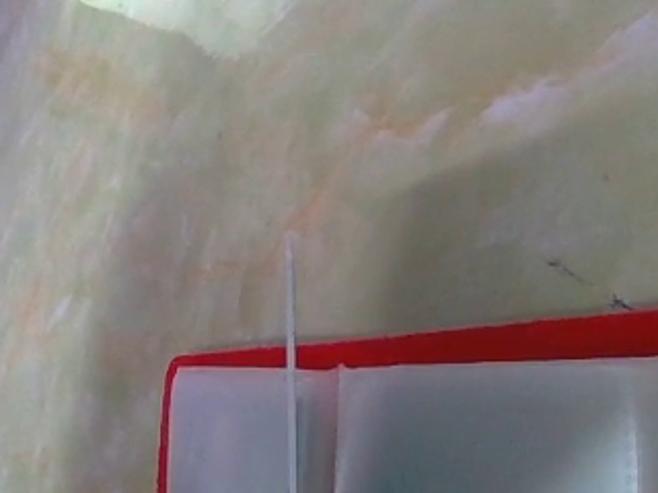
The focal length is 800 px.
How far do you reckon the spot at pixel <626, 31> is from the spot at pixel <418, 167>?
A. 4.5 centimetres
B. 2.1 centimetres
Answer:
A
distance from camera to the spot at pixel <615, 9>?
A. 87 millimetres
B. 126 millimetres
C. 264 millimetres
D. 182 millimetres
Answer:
B
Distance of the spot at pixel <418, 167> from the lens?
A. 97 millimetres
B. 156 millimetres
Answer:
B
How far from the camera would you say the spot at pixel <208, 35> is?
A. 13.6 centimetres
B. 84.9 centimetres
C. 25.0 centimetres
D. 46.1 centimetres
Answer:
C
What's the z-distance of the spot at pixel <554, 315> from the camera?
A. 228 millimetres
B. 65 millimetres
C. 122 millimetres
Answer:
C
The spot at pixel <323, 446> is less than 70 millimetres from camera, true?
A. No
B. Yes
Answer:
A
